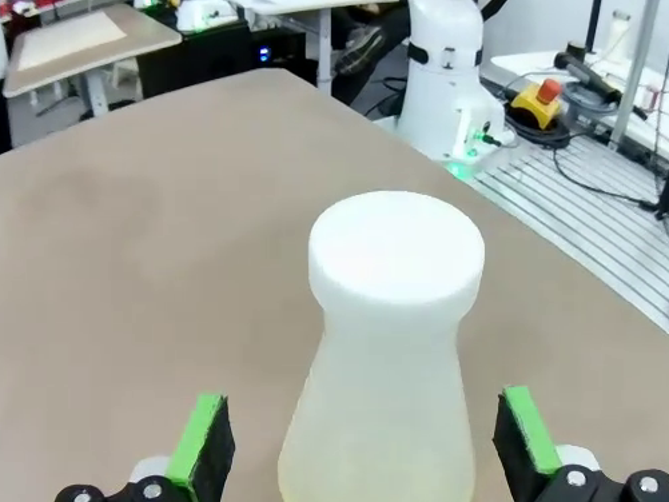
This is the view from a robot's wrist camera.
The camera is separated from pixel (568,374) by 11.5 inches.
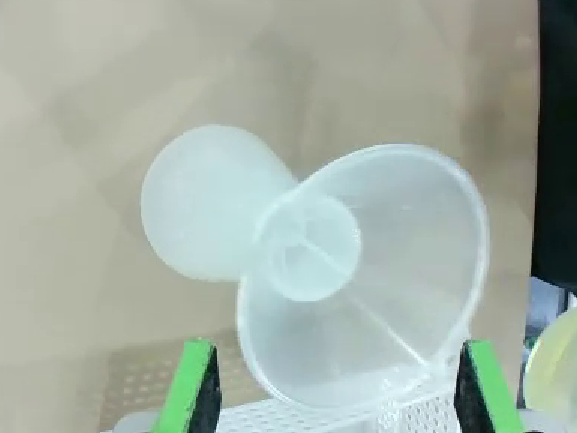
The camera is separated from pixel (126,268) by 14.1 inches.
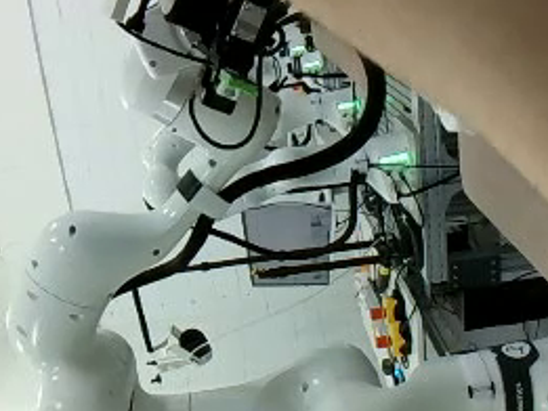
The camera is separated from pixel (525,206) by 30.8 inches.
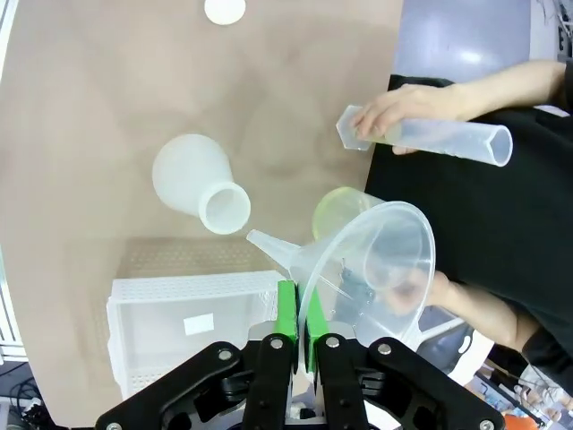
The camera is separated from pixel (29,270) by 13.6 inches.
